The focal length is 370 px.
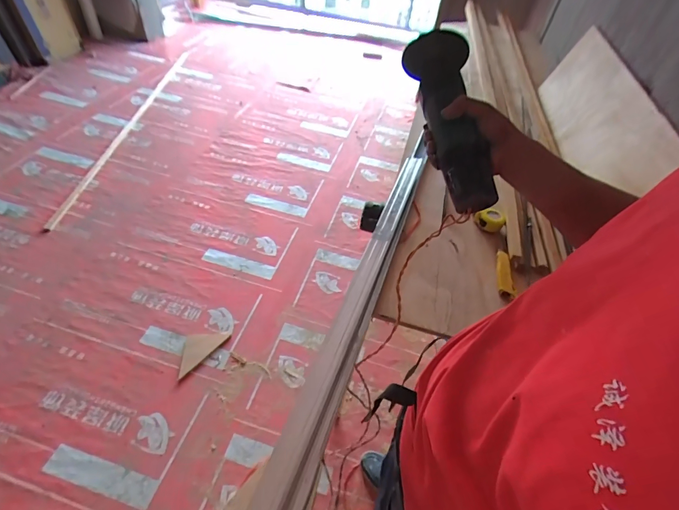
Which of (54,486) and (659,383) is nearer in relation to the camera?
(659,383)

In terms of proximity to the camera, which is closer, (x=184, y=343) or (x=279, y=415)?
(x=279, y=415)

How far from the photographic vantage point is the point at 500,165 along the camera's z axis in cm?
49.4

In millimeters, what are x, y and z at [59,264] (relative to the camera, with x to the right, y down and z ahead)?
(-1552, 55, 2030)

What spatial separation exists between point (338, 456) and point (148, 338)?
102.3 centimetres

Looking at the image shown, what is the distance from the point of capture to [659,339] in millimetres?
205

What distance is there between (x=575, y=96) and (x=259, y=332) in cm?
160.2

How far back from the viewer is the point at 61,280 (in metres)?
1.962

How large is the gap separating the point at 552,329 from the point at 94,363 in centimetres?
187.7

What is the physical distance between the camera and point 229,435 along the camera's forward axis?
4.707ft

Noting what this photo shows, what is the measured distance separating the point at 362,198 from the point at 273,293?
1095 mm

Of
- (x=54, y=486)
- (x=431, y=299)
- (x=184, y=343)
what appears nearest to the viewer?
(x=431, y=299)

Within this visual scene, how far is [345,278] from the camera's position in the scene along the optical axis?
2.103 meters

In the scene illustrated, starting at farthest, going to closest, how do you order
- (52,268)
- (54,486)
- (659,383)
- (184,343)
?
(52,268) > (184,343) > (54,486) > (659,383)

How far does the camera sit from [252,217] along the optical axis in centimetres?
261.1

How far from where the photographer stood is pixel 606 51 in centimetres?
117.3

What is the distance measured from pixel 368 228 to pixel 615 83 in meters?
0.824

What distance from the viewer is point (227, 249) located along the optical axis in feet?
7.454

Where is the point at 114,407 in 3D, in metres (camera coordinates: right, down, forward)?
(-0.912, 0.619, 1.489)

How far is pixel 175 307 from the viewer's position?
188.7 centimetres

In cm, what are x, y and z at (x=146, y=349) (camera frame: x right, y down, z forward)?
(-89.2, 43.7, 169.7)

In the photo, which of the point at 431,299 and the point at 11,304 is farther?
the point at 11,304

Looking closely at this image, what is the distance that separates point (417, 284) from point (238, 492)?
102.3cm
